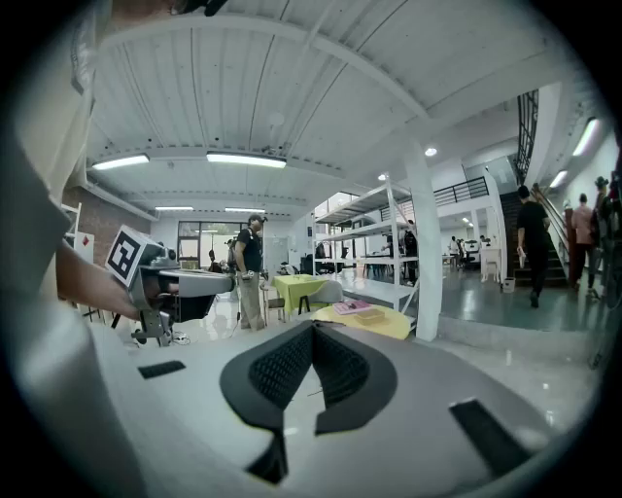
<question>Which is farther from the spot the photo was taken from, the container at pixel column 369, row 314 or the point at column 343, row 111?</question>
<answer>The point at column 343, row 111</answer>
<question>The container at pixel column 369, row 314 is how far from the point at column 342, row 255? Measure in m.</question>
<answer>Roughly 3.7 meters</answer>
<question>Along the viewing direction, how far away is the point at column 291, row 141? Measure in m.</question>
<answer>Roughly 2.0 meters</answer>
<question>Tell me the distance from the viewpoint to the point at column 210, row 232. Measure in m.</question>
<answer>Roughly 4.7 meters</answer>
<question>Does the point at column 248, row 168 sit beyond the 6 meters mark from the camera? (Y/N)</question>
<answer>N</answer>
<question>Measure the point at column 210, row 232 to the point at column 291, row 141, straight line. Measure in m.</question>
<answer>Roughly 4.5 meters</answer>
